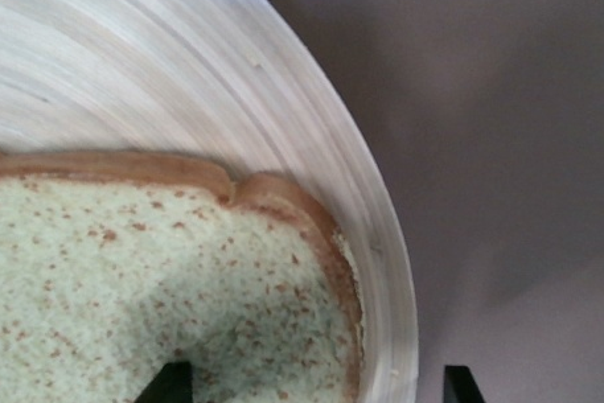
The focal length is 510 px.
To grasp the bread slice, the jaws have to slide left.
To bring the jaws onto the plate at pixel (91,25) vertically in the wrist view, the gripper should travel 0.107 m up.
